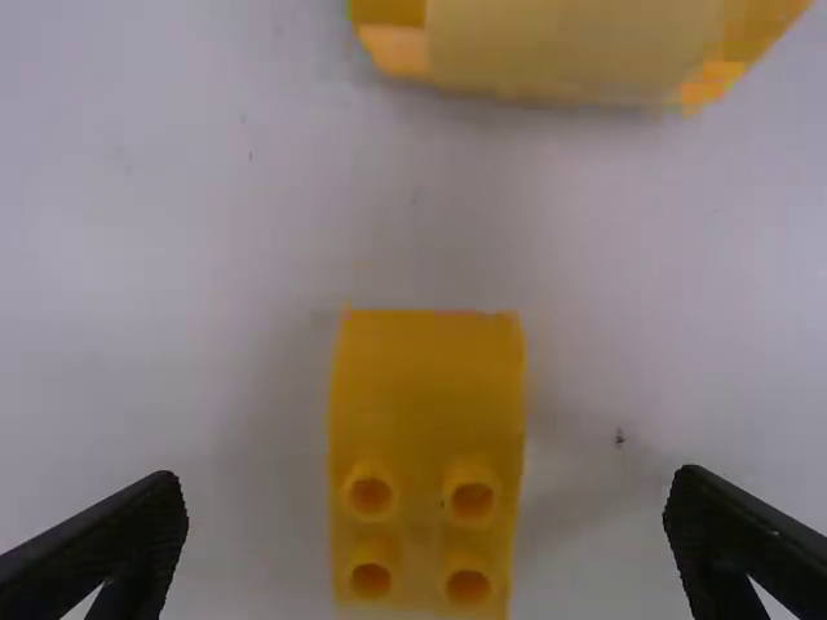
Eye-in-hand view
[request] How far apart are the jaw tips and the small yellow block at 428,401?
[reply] Approximately 3 centimeters.
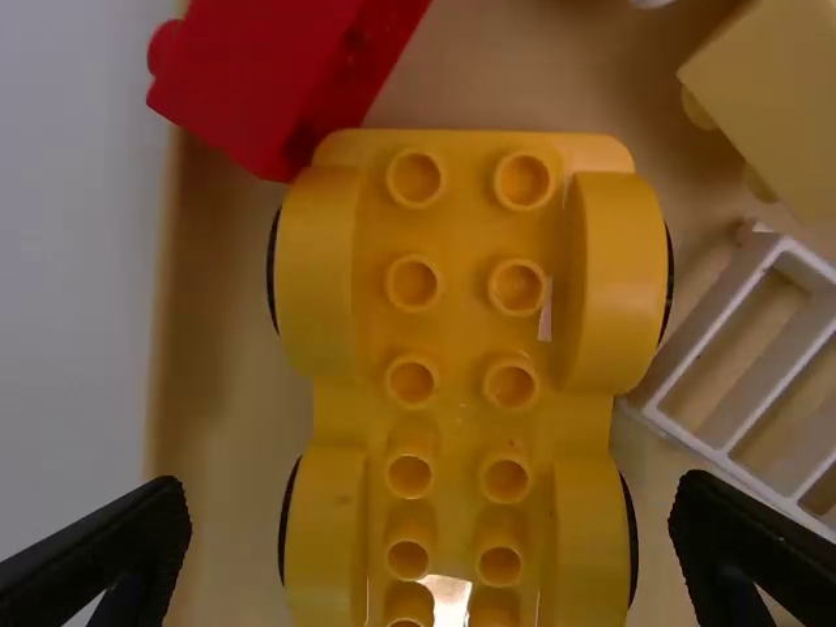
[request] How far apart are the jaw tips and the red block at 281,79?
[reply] Approximately 7 centimeters.
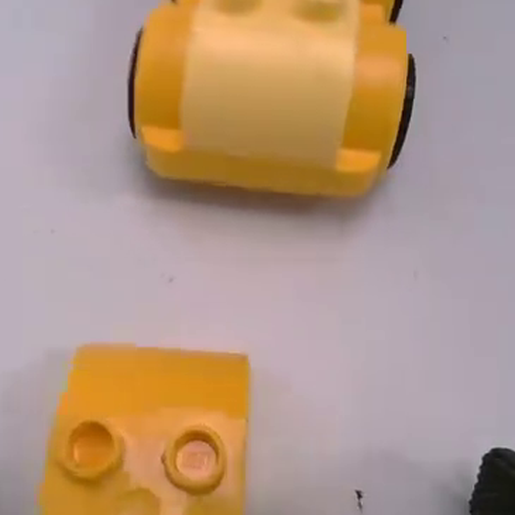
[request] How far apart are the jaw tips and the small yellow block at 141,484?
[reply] Approximately 2 centimeters.
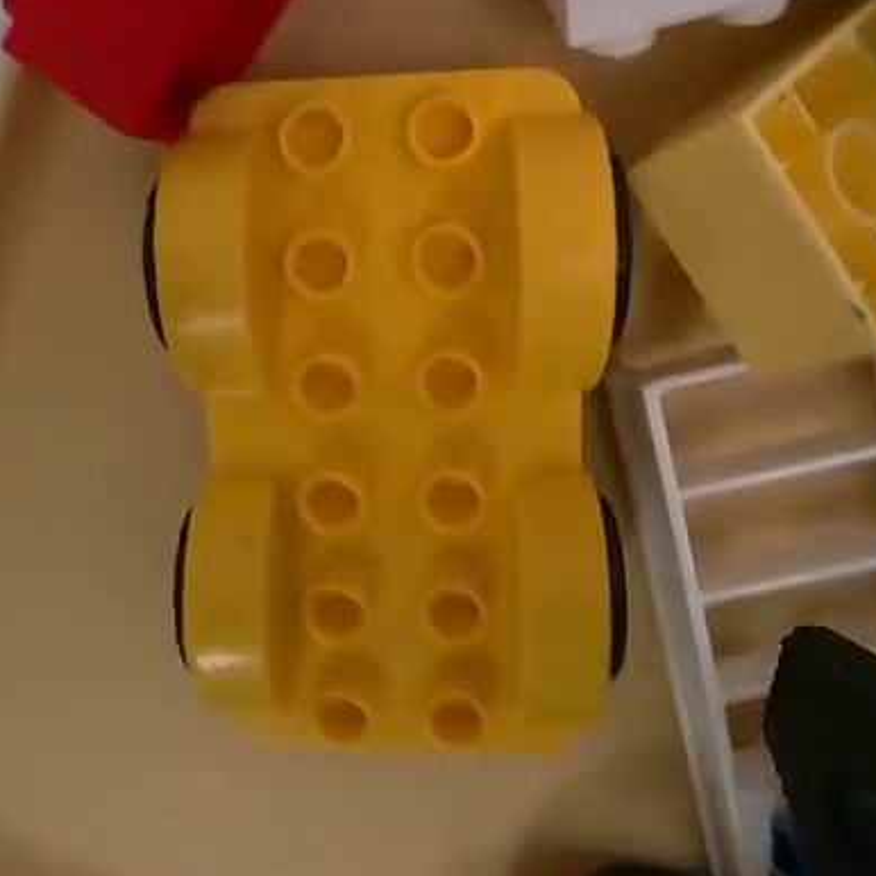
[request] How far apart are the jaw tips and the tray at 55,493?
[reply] Approximately 8 centimeters.
